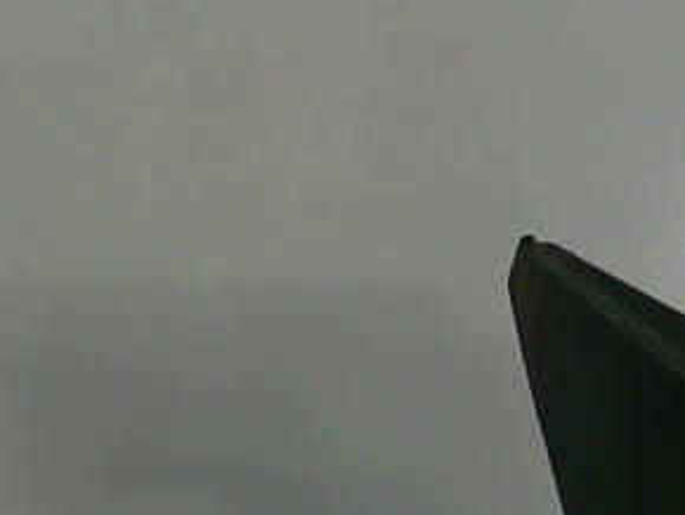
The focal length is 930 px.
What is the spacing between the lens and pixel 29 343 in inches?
13.11

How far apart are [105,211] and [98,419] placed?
0.072 meters

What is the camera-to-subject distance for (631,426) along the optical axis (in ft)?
0.347

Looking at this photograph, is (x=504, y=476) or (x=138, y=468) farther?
(x=138, y=468)

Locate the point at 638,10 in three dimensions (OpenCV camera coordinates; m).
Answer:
(0.091, -0.076, 0.283)

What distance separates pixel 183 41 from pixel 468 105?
0.105m

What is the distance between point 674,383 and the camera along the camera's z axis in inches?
3.69

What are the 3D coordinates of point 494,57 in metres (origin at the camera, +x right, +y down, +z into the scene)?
(0.048, -0.064, 0.294)

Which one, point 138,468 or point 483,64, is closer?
point 483,64

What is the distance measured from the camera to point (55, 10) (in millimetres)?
338

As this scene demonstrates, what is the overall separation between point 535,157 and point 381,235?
54 mm

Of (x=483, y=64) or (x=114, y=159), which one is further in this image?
(x=114, y=159)

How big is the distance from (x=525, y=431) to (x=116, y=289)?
0.473 ft

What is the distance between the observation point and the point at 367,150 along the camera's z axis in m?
0.304

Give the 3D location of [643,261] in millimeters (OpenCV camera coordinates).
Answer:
(88, 0, 281)

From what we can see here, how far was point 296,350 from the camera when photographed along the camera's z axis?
1.007 feet

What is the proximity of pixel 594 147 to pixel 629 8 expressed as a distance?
0.045 metres

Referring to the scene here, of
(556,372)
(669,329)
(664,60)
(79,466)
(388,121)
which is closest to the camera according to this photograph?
(669,329)

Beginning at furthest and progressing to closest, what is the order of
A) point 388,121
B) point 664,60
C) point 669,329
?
point 388,121 > point 664,60 > point 669,329

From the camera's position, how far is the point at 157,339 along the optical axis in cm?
32.0

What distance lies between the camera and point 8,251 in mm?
338

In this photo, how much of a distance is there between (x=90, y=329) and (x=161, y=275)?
3.3 cm

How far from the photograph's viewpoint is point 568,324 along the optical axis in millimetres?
125
